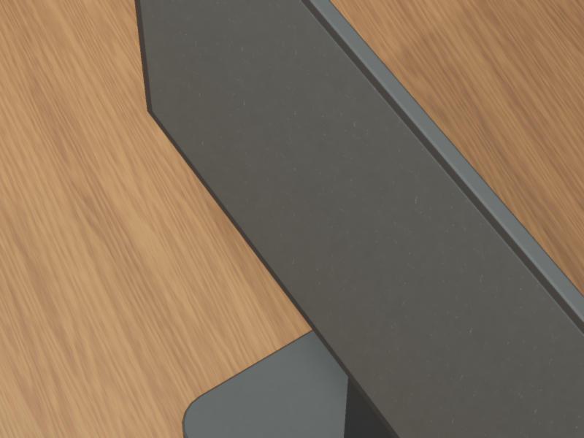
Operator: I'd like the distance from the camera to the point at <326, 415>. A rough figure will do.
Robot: Depth: 119 centimeters.
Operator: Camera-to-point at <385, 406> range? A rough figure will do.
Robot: Estimated at 102 centimeters.
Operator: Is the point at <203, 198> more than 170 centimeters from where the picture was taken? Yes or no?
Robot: no
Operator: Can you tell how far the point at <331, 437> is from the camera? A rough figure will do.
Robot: Somewhere near 118 centimeters.
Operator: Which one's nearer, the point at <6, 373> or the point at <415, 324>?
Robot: It's the point at <415, 324>.
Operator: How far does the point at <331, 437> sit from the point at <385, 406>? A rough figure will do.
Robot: I'd say 16 centimeters.
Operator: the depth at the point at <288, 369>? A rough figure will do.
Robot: Roughly 120 centimeters.
